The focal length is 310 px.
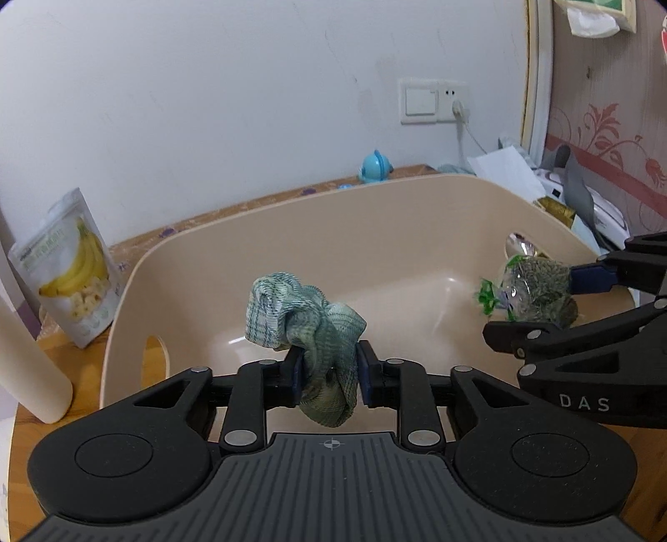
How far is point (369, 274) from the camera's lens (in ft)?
0.943

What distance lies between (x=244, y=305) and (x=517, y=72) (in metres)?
0.780

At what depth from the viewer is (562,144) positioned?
485 mm

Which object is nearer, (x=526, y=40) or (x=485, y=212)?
(x=485, y=212)

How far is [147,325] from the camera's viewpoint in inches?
6.94

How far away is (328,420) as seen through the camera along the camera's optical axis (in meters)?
0.134

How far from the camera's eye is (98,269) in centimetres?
29.2

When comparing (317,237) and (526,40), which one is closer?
(317,237)

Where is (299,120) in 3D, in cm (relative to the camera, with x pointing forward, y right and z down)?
(46.8, -5.5, -25.1)

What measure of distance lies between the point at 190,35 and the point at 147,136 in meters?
0.169

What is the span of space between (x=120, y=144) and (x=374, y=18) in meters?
0.462

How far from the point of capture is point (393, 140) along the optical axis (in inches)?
21.63

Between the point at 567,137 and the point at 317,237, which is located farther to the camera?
the point at 567,137

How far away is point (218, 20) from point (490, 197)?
438 mm

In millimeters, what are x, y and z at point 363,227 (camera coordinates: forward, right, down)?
(258, 26, -38)

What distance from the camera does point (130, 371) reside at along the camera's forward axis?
13.7 centimetres

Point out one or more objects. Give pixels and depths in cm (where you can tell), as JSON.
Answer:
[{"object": "crumpled green checked cloth", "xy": [304, 321], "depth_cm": 12.9}, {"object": "beige plastic bin", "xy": [375, 234], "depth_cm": 26.6}, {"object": "wooden table", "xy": [58, 359]}, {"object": "cream bottle", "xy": [29, 346]}, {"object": "banana-chip pouch", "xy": [69, 271], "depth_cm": 25.2}]

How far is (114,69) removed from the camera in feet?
0.977
